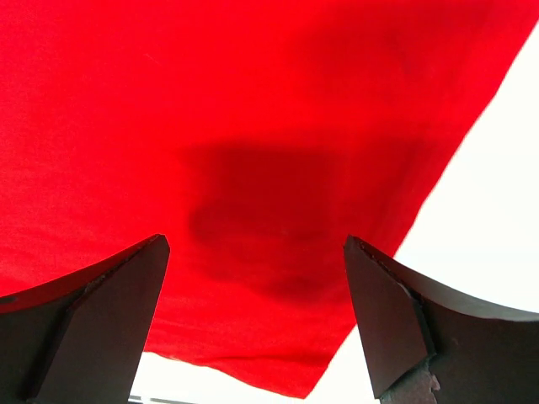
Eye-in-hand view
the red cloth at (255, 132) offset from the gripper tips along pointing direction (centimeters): 3
